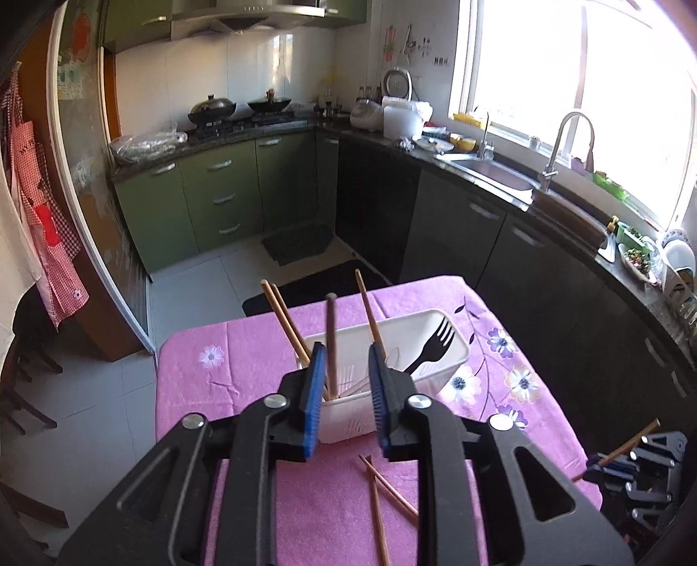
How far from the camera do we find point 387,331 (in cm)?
24.1

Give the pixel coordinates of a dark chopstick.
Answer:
(331, 339)

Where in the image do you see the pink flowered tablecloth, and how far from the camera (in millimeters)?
[244,370], 358 millimeters

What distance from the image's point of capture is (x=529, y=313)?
77.7cm

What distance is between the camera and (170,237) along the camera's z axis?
1.389m

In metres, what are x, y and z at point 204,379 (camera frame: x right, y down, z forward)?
(-0.206, 0.138, 0.337)

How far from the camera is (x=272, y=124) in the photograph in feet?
4.669

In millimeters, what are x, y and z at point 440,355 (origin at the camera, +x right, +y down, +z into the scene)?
(88, 65, 233)

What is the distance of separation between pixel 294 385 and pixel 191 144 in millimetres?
1630

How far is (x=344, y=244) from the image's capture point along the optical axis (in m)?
1.831

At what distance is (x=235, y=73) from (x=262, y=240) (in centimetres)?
130.2

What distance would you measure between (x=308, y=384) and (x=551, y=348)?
98.9 cm

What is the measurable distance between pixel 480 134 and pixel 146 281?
2201mm

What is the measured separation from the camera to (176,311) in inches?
52.22

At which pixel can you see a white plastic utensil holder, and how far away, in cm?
[442,363], 21.9 cm

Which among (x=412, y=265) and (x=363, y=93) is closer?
(x=412, y=265)

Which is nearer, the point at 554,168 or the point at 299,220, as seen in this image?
the point at 554,168

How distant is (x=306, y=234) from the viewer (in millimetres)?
1866

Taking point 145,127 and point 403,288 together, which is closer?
point 403,288

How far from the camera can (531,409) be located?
0.312 m
